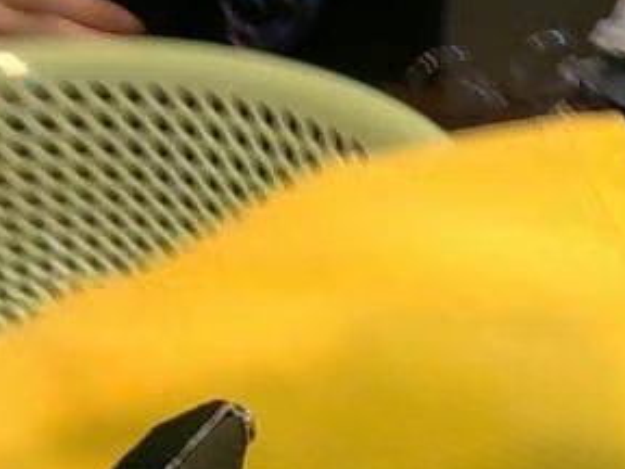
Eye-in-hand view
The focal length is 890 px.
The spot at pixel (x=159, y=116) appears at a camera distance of 38.8 centimetres.
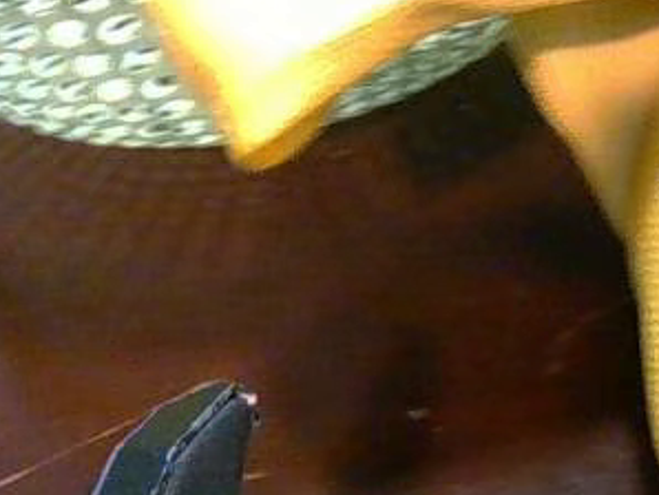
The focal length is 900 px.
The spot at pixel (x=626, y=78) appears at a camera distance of 13.9 centimetres.
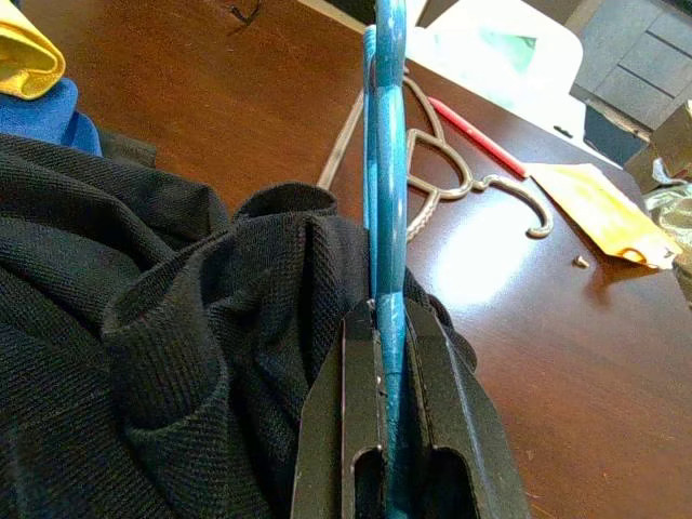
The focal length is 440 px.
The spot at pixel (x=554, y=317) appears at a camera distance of 30.8 centimetres.
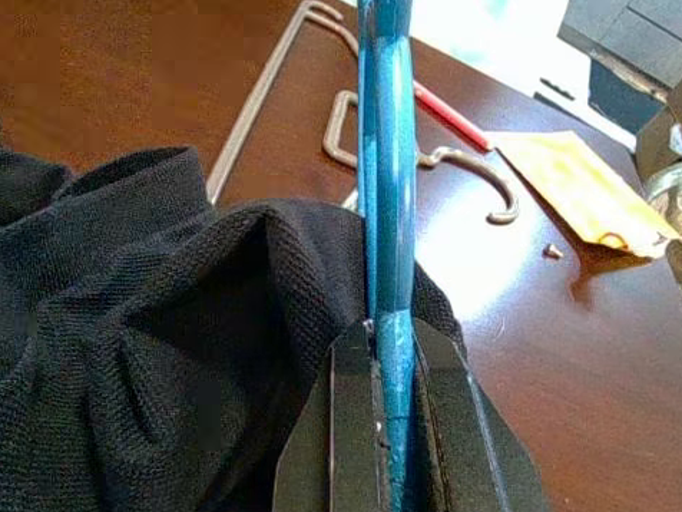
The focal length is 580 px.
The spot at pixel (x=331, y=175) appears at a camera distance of 34.6 centimetres.
